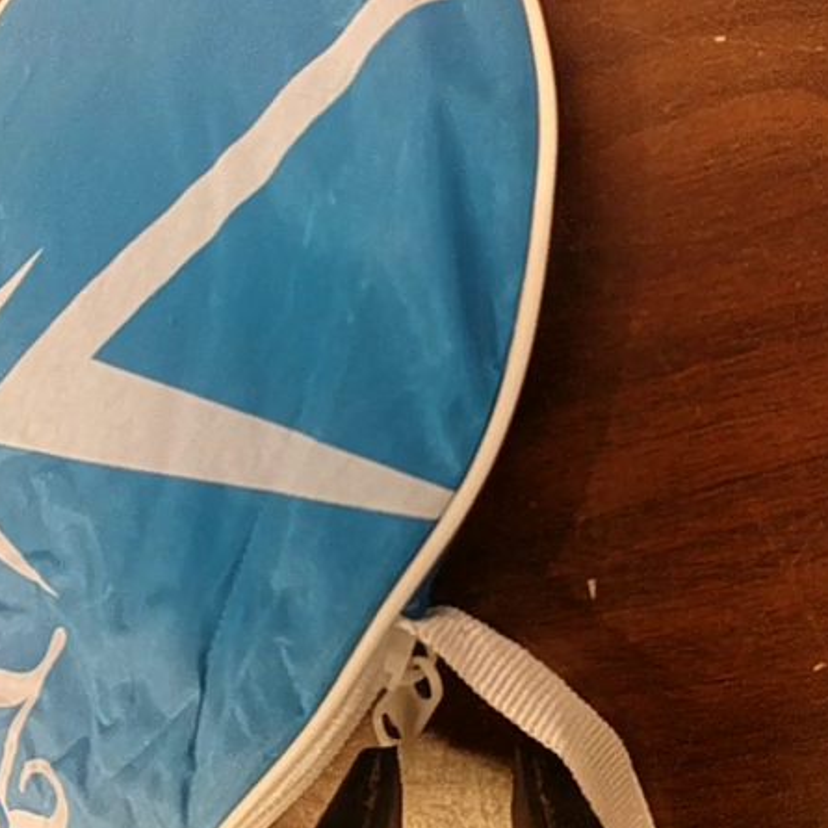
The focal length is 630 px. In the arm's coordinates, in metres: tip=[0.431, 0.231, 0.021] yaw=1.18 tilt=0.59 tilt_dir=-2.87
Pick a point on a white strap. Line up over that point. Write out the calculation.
White strap: at (513, 682)
Going straight down, the gripper lands at: (471, 758)
Offset right in the picture: about 0.009 m
Offset up in the picture: about 0.018 m
Picture right, in the arm's axes = (cos(yaw), sin(yaw)) = (cos(1.18), sin(1.18)) = (0.381, 0.925)
Picture up, in the arm's axes = (-sin(yaw), cos(yaw)) = (-0.925, 0.381)
Move = offset right * picture right + offset up * picture up = 0.009 * (0.381, 0.925) + 0.018 * (-0.925, 0.381) = (-0.013, 0.015) m
New position = tip + move = (0.431, 0.231) + (-0.013, 0.015) = (0.418, 0.246) m
Distance to move = sqrt((-0.013)^2 + 0.015^2) = 0.01985 m
Lined up to begin with (within 0.02 m)? 0.01985 < 0.02, so yes
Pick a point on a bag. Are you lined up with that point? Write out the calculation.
Bag: at (216, 279)
Going straight down, the gripper lands at: (471, 758)
Offset right in the picture: about -0.049 m
Offset up in the picture: about 0.087 m
Picture right, in the arm's axes = (cos(yaw), sin(yaw)) = (cos(1.18), sin(1.18)) = (0.381, 0.925)
Picture up, in the arm's axes = (-sin(yaw), cos(yaw)) = (-0.925, 0.381)
Move = offset right * picture right + offset up * picture up = -0.049 * (0.381, 0.925) + 0.087 * (-0.925, 0.381) = (-0.099, -0.012) m
New position = tip + move = (0.431, 0.231) + (-0.099, -0.012) = (0.332, 0.219) m
Distance to move = sqrt((-0.099)^2 + (-0.012)^2) = 0.100 m
Lined up (within 0.02 m)? 0.100 >= 0.02, so no
